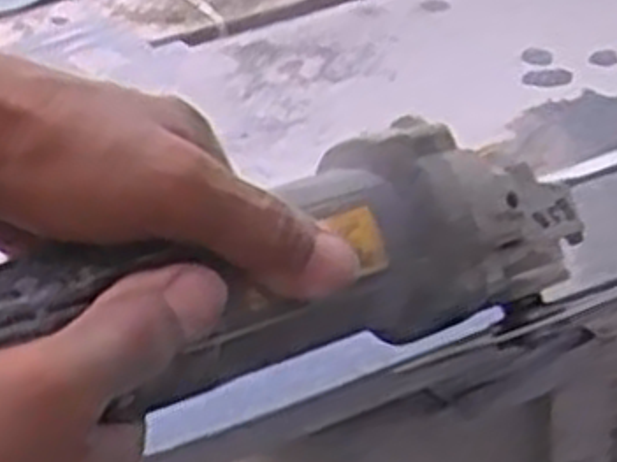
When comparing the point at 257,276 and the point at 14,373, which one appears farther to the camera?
the point at 257,276

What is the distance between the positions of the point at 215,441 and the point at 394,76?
31.0cm

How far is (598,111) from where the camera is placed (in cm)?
70.2

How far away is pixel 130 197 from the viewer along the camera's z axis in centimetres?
37.8

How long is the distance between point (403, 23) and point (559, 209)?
0.373m

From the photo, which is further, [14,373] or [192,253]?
[192,253]

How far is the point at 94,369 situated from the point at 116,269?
4.8cm

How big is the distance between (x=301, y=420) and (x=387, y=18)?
410 mm

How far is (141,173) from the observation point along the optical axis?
14.77 inches

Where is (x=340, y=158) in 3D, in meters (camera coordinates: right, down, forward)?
(0.011, -0.025, 0.455)

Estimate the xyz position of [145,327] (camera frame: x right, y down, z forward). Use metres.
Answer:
(-0.046, 0.027, 0.366)

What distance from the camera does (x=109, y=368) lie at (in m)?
0.350

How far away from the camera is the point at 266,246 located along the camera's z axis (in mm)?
396

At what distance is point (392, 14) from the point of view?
859 millimetres

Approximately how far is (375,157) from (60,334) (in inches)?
5.50

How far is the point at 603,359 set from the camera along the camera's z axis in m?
0.923

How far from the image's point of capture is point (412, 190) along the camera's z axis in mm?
446

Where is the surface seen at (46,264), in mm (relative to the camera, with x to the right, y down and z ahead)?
(-78, 10, 390)

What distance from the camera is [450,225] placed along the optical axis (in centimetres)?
44.3

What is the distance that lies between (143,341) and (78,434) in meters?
0.034
